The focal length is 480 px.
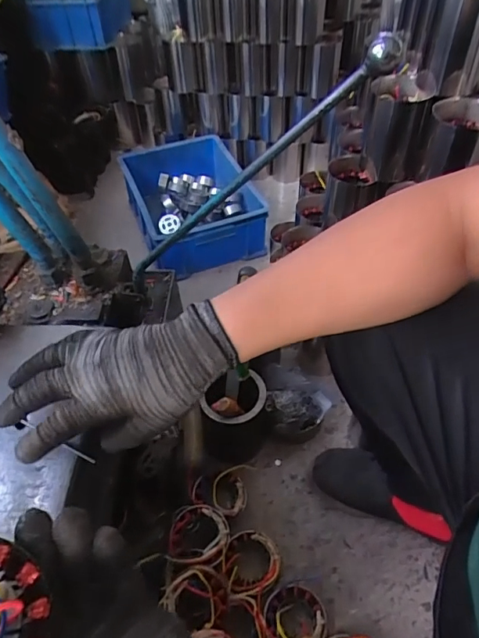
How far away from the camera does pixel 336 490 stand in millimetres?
789

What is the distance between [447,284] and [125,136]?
1551mm

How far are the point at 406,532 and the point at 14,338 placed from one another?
0.667 meters

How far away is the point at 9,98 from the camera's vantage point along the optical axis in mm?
1262

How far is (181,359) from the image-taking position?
0.393 m

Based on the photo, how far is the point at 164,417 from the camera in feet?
1.303

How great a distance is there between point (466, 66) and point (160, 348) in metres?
0.598

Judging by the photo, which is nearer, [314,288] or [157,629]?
[157,629]

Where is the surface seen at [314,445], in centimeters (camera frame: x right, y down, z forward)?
(14.1, 23.9, 90.3)

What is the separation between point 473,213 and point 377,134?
46.1cm

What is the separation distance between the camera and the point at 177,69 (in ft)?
4.350

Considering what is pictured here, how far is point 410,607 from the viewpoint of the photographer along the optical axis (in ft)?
2.340

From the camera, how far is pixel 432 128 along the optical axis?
26.99 inches

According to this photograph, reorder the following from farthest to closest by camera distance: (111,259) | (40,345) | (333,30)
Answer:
1. (333,30)
2. (111,259)
3. (40,345)

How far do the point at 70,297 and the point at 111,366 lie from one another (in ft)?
1.040

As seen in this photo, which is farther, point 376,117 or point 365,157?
point 365,157

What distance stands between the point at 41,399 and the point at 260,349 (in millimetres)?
186

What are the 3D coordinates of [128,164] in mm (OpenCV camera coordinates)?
(-329, -460, 1423)

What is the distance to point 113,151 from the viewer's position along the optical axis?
1693 millimetres

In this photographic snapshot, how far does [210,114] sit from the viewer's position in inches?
58.88

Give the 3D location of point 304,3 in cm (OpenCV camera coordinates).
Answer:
(15.0, -72.6, 109.9)

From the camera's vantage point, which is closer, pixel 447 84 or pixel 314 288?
pixel 314 288

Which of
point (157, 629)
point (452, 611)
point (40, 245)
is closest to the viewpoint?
point (157, 629)
